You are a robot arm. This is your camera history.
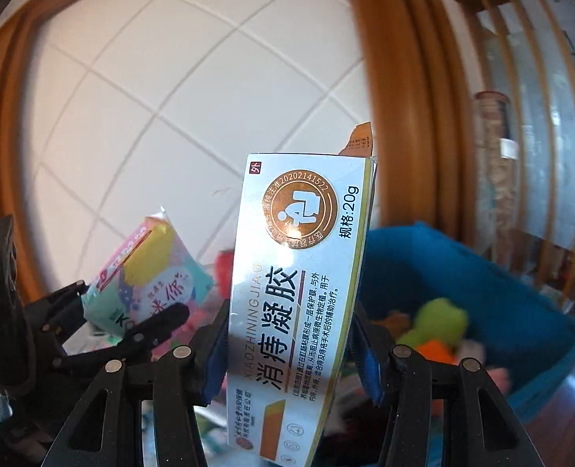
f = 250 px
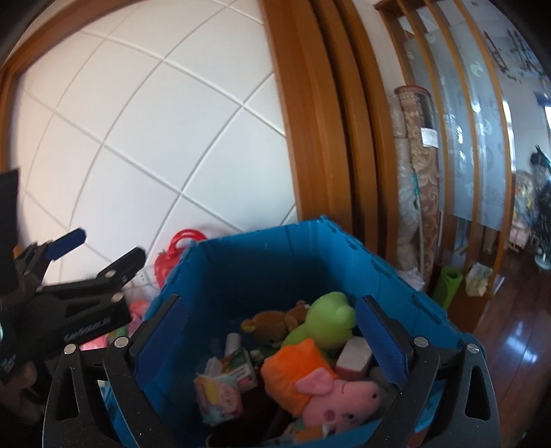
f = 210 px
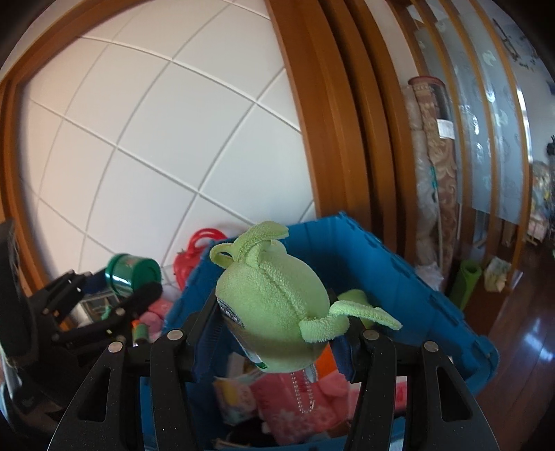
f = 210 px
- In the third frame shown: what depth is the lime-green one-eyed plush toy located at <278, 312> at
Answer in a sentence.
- The lime-green one-eyed plush toy located at <278, 312> sits 8 cm from the camera.
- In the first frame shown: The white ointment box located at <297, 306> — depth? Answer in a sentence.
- The white ointment box located at <297, 306> has a depth from the camera of 8 cm.
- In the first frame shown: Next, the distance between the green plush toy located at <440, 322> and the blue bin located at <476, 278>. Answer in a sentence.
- The direct distance between the green plush toy located at <440, 322> and the blue bin located at <476, 278> works out to 11 cm.
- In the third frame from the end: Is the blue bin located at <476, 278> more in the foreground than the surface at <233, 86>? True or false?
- True
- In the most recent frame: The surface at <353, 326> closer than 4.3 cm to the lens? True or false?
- False
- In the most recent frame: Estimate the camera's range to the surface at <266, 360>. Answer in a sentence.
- The distance from the camera to the surface at <266, 360> is 9 cm.
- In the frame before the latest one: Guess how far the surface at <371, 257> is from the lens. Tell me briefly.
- The surface at <371, 257> sits 34 cm from the camera.
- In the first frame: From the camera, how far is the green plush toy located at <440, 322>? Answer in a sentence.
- The estimated depth of the green plush toy located at <440, 322> from the camera is 37 cm.
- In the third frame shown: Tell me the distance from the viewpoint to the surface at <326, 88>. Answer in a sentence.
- The distance from the camera to the surface at <326, 88> is 63 cm.
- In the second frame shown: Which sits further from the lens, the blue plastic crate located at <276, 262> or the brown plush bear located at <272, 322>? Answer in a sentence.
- Depth comparison of the brown plush bear located at <272, 322> and the blue plastic crate located at <276, 262>: the farther is the blue plastic crate.
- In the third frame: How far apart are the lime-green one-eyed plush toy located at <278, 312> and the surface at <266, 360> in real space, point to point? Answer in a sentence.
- The actual distance between the lime-green one-eyed plush toy located at <278, 312> and the surface at <266, 360> is close to 3 cm.
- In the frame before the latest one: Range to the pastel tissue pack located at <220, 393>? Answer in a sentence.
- In camera coordinates, the pastel tissue pack located at <220, 393> has a depth of 27 cm.
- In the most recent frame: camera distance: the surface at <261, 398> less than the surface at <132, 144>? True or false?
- True
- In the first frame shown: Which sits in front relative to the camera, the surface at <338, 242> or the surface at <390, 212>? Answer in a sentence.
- Between the surface at <338, 242> and the surface at <390, 212>, the one that comes first in depth is the surface at <338, 242>.
